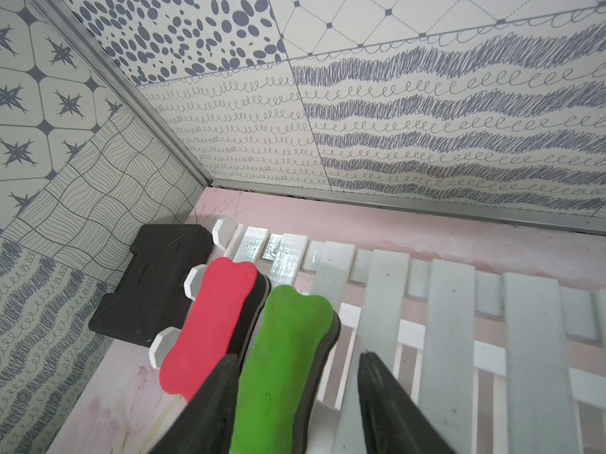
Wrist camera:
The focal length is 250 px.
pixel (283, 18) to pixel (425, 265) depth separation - 17.1 centimetres
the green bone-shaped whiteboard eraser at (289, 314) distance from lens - 12.7 centimetres
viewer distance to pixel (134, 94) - 52.6 centimetres
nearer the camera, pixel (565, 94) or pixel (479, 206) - pixel (565, 94)
